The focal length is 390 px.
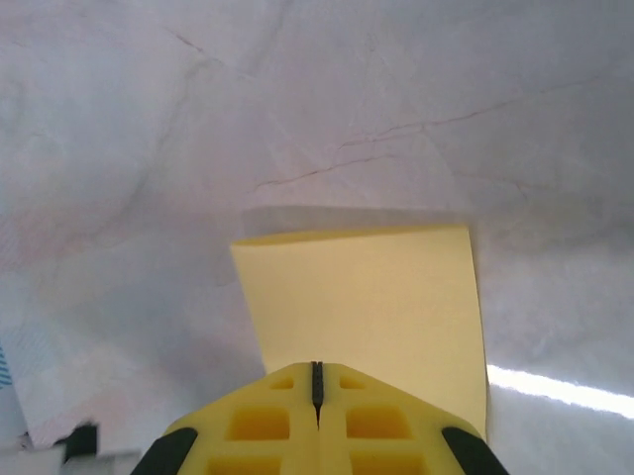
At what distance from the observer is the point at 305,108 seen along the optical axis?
14.2cm

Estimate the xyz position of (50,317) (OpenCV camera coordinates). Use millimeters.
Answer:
(-258, 77, 379)

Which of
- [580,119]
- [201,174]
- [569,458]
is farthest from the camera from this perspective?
[201,174]

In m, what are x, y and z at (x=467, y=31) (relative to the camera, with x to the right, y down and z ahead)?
(0.042, -0.057, 0.105)

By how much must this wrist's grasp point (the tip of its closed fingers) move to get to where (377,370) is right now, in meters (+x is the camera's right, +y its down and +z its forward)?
(0.024, 0.017, 0.059)

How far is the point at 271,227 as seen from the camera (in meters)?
0.167

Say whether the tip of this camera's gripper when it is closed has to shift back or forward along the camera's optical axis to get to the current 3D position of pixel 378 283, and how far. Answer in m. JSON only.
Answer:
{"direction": "forward", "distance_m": 0.048}

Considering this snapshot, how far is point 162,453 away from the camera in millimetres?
56

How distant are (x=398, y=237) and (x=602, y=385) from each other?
7.1 cm

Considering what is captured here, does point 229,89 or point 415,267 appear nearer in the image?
point 415,267

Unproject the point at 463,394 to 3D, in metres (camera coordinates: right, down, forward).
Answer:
(0.052, 0.054, 0.133)

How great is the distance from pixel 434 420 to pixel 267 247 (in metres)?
0.109

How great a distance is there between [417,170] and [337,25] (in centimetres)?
5.5

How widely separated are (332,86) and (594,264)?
95 millimetres

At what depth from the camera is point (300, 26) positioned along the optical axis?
0.135 m

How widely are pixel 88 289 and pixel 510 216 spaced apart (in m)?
0.306

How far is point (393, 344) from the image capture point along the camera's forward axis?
14.4 centimetres

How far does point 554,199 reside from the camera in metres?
0.103

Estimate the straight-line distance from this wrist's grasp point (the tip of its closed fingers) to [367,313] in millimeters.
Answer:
58

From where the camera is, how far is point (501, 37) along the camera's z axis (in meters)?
0.101

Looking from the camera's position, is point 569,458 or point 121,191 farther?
point 121,191

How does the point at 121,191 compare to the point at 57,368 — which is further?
the point at 57,368

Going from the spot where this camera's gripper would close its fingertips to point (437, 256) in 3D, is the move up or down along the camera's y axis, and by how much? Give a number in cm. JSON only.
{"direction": "up", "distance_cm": 2.9}

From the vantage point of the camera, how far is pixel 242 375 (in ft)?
0.685

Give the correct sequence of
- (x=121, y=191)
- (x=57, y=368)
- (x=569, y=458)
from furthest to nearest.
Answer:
1. (x=57, y=368)
2. (x=121, y=191)
3. (x=569, y=458)

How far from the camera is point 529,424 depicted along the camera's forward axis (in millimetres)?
122

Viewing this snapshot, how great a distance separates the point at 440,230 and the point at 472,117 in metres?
0.035
